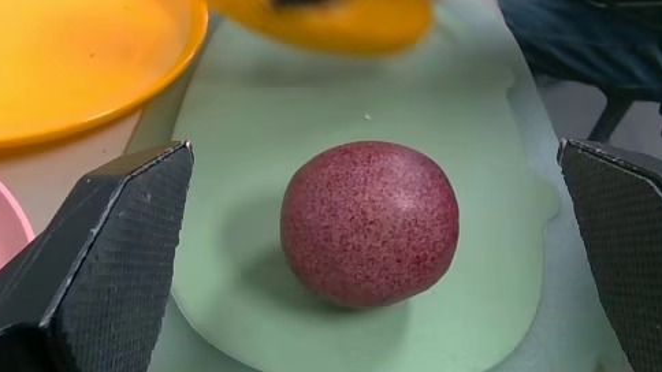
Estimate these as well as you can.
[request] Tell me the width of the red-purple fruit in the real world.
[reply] Approx. 59 millimeters.
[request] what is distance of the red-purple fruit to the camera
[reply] Approx. 168 millimeters.
